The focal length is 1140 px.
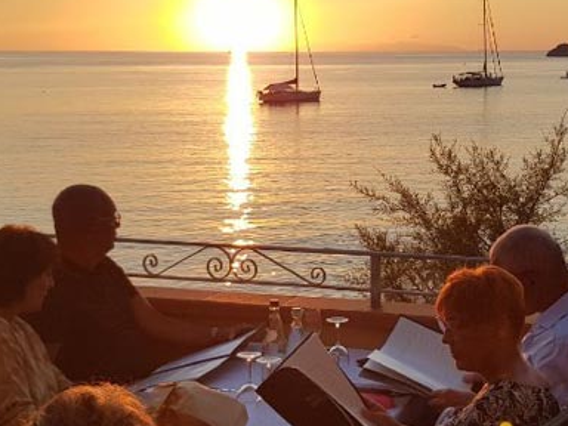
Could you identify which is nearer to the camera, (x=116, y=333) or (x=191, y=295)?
(x=116, y=333)

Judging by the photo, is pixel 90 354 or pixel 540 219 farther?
pixel 540 219

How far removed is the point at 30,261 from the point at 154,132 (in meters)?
72.9

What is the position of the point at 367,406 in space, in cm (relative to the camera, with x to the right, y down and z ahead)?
(30, 69, 406)

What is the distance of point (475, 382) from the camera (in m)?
4.59

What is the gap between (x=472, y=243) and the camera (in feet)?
62.6

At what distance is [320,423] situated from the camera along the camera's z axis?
136 inches

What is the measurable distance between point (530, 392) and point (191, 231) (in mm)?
33541

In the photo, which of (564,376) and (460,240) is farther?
(460,240)

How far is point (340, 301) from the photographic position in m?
6.92

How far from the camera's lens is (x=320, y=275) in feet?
25.3

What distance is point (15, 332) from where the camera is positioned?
12.6ft

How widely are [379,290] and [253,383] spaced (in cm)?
233

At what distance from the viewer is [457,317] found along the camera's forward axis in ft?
11.5

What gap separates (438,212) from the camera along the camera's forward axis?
1964 cm

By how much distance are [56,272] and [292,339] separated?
1.09 meters

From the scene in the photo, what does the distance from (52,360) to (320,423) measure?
6.27 ft

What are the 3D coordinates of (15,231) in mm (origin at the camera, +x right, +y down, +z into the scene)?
(-927, 64, 3905)

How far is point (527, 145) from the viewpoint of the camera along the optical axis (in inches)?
2464

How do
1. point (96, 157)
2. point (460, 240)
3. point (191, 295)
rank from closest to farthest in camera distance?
point (191, 295), point (460, 240), point (96, 157)

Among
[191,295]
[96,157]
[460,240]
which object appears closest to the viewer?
[191,295]

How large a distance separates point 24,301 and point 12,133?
71.3 meters

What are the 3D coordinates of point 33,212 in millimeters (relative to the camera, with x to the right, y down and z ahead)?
(-8985, -24, 40557)
